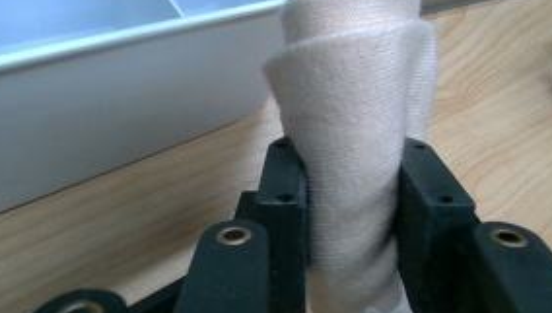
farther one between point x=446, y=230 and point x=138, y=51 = point x=138, y=51
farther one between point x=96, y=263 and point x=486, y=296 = point x=96, y=263
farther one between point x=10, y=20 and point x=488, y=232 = point x=10, y=20
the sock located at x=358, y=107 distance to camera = 8.0 centimetres
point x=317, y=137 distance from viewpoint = 8.3 centimetres
